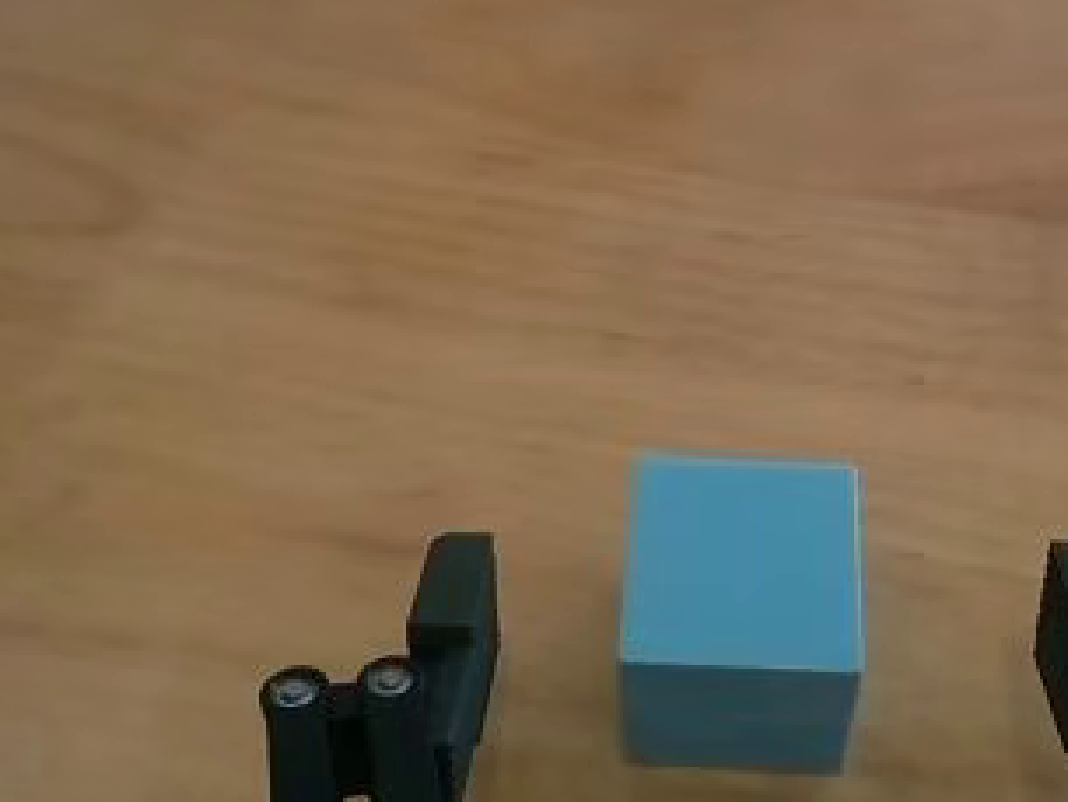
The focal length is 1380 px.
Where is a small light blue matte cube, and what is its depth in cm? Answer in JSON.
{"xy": [744, 576], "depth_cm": 17.3}
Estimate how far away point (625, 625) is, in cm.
16.9
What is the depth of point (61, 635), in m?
0.20
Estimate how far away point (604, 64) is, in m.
0.29
